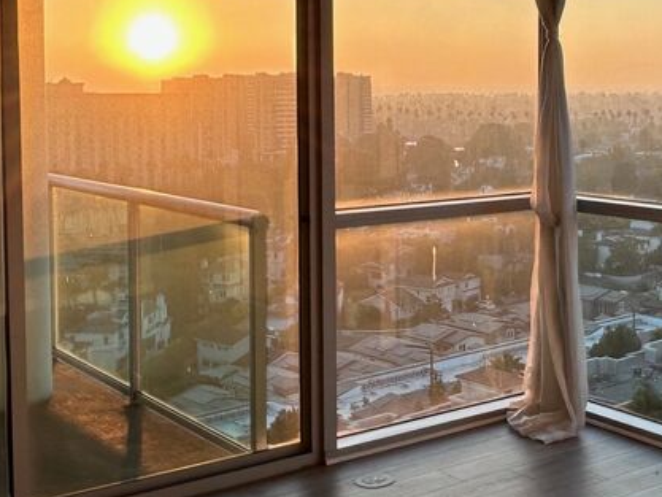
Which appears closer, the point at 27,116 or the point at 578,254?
the point at 27,116

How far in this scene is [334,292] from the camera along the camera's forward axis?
4.70 metres

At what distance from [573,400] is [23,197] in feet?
8.43

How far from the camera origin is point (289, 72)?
4.51 m

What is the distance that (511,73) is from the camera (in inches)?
201

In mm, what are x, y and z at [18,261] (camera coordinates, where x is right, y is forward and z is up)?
(-1094, 4042, -35)

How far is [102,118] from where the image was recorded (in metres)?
4.12

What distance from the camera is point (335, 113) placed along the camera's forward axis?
462 centimetres

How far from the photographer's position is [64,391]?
424 centimetres

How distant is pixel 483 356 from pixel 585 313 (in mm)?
540

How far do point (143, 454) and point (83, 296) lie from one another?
69cm

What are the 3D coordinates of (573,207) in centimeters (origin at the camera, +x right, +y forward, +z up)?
(114, 497, 19)

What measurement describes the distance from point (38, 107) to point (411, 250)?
1752mm

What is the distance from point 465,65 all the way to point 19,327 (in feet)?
7.32

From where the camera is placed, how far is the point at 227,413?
15.1 ft

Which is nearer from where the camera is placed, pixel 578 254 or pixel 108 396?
pixel 108 396

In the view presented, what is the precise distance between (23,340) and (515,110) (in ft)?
8.06

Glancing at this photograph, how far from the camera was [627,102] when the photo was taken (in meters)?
4.84

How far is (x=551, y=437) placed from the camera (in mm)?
4881

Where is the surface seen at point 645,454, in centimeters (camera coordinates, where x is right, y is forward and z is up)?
(136, 465, -90)
